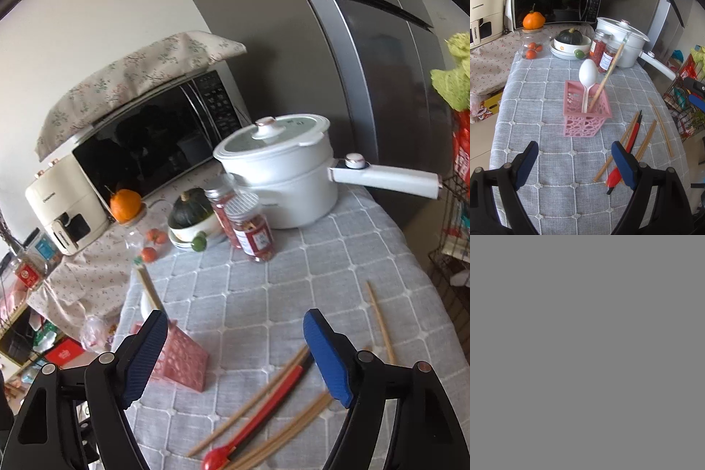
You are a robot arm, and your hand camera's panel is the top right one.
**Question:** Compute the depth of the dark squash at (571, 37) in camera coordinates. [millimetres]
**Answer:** 325 mm

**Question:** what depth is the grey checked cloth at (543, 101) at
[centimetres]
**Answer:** 26.8 cm

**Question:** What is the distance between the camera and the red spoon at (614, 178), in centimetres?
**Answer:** 20.1 cm

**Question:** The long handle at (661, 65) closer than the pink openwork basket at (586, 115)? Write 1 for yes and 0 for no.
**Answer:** 0

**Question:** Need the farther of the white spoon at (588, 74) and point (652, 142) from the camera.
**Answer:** point (652, 142)

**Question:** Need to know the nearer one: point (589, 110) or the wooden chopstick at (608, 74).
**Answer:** the wooden chopstick at (608, 74)

